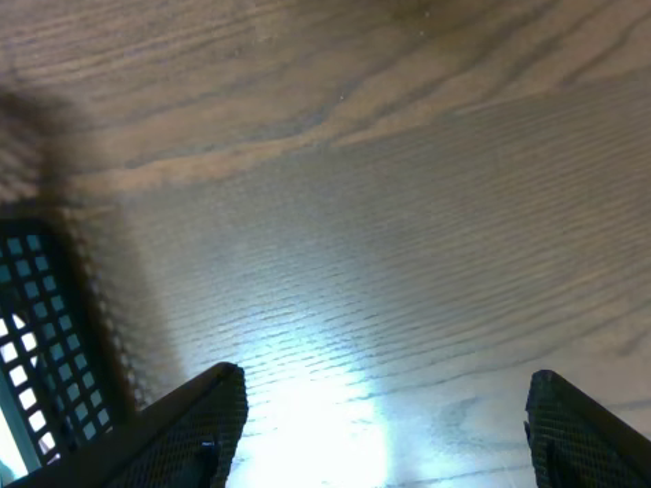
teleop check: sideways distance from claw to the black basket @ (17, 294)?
0.187m left

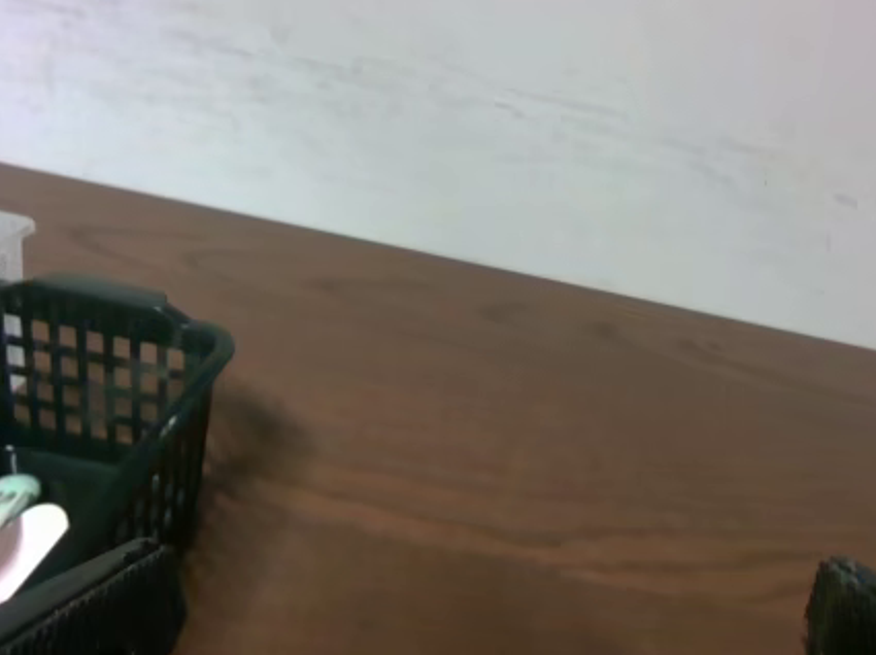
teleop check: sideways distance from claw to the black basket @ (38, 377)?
0.205m left

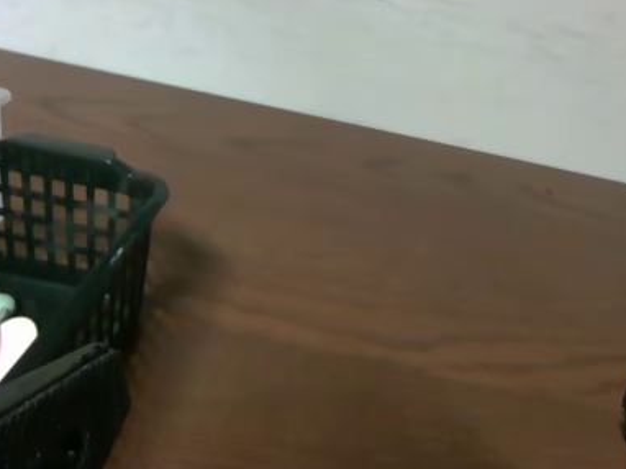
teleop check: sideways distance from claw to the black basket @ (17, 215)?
0.202m left

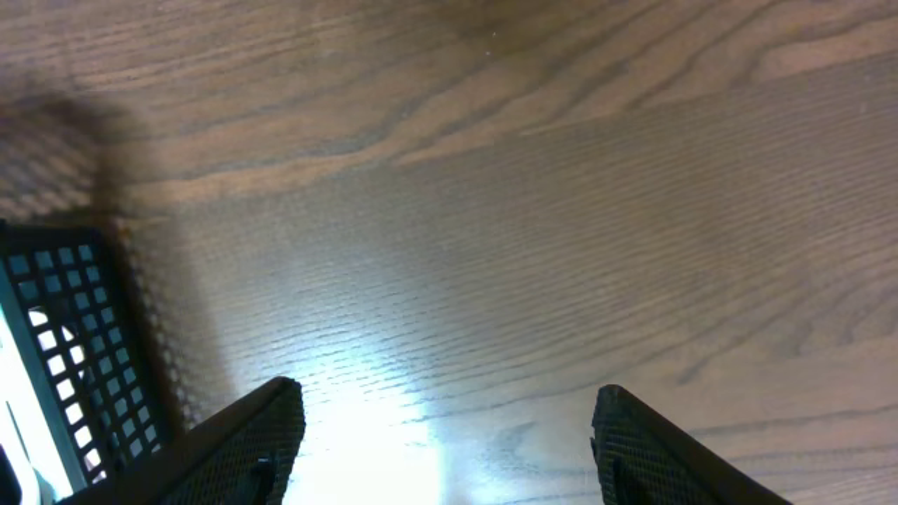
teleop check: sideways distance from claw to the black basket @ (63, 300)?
0.189m left

